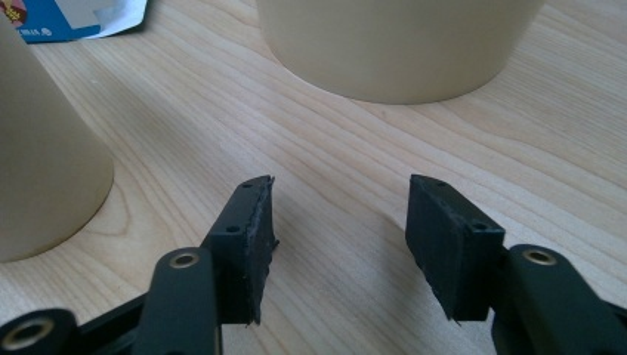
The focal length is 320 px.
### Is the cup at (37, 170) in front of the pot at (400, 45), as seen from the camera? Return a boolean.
true

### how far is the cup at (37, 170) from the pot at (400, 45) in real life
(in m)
approximately 0.121 m

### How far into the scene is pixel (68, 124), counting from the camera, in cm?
approximately 9.9 cm

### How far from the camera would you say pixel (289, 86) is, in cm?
approximately 14.8 cm

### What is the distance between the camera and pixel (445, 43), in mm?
approximately 116 mm

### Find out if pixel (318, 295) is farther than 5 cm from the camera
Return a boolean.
true

